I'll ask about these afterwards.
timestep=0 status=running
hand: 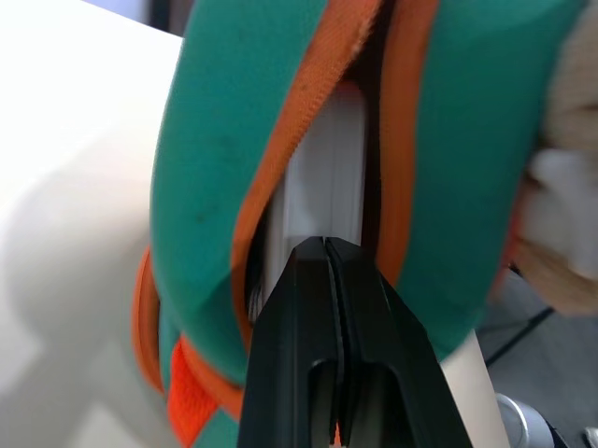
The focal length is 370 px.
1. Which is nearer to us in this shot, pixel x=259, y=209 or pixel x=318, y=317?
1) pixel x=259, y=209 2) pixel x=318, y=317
2
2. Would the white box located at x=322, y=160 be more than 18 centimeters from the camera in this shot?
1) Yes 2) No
2
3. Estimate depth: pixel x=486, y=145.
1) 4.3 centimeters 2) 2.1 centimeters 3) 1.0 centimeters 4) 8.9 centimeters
4
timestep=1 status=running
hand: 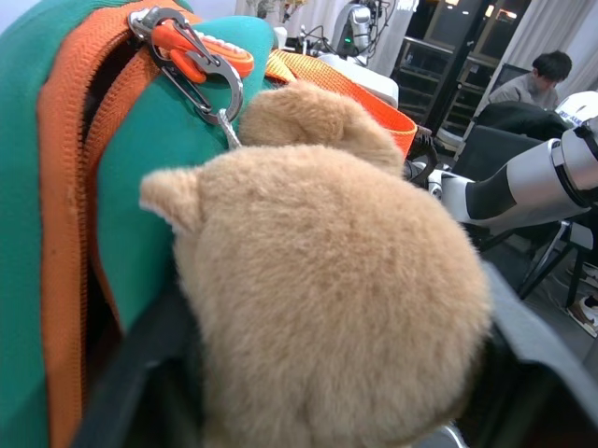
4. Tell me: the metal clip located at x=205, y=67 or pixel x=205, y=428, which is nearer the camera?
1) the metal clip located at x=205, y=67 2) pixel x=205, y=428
2
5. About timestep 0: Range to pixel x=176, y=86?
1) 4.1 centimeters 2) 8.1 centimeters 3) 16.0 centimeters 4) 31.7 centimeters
2
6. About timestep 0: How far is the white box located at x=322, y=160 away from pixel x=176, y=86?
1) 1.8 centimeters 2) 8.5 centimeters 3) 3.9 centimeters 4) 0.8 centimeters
3
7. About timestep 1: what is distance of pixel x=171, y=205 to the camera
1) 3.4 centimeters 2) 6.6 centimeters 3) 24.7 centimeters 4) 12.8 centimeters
2
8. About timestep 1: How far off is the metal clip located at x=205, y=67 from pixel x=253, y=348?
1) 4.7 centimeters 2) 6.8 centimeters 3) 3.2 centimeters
2
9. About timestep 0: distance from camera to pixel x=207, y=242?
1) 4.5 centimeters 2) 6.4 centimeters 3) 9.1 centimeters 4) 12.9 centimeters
3
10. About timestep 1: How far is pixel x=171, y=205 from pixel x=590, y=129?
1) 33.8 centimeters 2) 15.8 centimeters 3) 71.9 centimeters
1
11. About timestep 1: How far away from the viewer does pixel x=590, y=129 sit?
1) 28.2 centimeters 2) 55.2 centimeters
1
